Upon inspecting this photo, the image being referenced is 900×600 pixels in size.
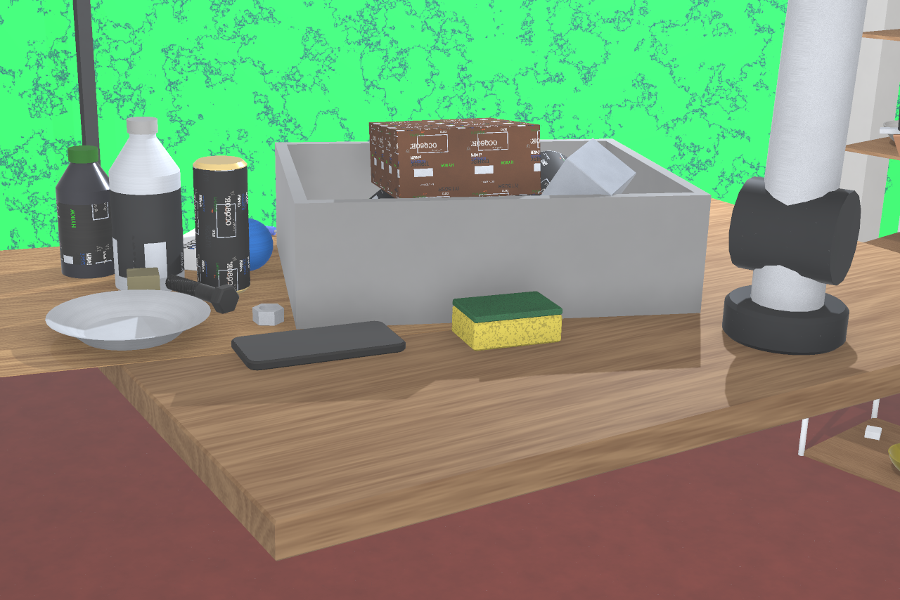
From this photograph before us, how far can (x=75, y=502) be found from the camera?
7.710ft

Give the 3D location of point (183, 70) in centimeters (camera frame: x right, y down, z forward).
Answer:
(-76.5, -66.0, 350.5)

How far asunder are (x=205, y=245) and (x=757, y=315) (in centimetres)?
53.6

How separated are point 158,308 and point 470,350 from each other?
302 mm

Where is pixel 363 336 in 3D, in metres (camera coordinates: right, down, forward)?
(-0.077, 0.033, 1.096)

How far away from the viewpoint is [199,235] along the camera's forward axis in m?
1.212

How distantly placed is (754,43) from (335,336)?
2604 millimetres

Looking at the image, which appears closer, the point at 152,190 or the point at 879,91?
the point at 152,190

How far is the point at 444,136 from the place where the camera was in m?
1.154

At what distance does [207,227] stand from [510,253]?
0.988ft

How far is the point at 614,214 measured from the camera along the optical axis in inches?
45.78

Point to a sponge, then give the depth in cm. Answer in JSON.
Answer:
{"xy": [506, 320], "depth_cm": 109.5}

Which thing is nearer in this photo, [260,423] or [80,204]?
[260,423]

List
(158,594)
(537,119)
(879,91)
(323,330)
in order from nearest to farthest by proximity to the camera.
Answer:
(323,330), (158,594), (879,91), (537,119)

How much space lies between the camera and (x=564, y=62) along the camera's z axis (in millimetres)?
3442

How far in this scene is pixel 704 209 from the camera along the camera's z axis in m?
1.179

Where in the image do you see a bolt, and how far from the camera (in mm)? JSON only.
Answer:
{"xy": [211, 294], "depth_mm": 1178}

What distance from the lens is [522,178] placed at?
1.175 meters

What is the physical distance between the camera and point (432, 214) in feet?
3.701
